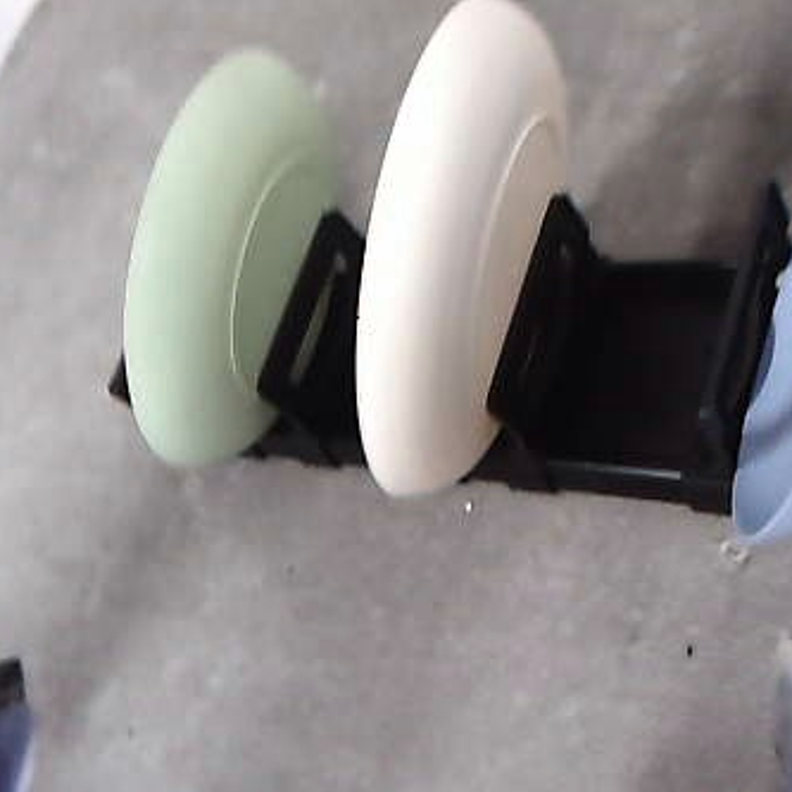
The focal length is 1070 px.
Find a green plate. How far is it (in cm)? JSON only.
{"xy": [243, 177], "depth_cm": 44.8}
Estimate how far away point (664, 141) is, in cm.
54.3
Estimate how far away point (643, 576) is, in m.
0.451
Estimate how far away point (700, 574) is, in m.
0.438
